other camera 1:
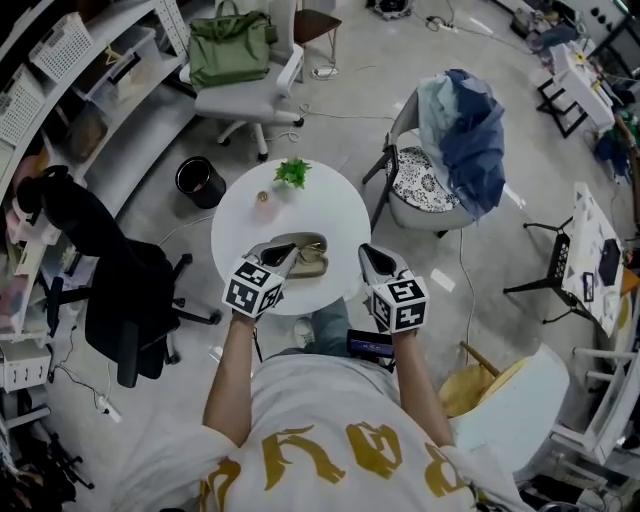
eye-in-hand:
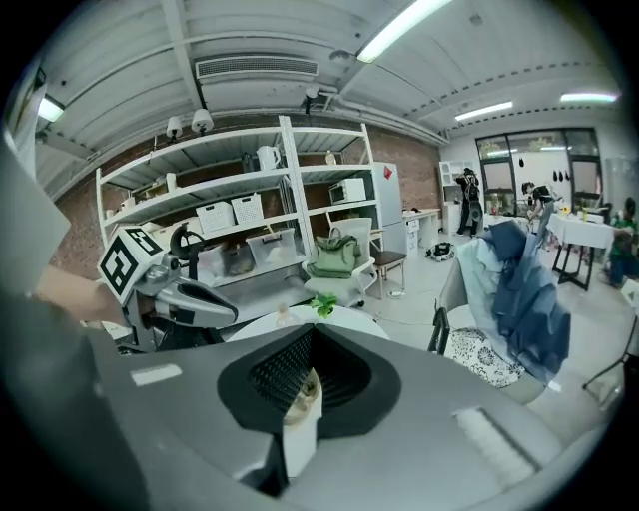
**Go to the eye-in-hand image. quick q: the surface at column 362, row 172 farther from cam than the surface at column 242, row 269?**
Yes

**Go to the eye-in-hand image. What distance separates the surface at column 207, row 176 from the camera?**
1.46 m

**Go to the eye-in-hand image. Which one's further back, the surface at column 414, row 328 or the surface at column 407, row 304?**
The surface at column 407, row 304

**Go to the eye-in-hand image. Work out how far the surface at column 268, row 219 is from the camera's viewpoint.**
1.27 m

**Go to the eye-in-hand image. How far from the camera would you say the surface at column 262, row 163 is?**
1.24 m

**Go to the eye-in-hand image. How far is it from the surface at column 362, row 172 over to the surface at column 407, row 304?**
1.62 m

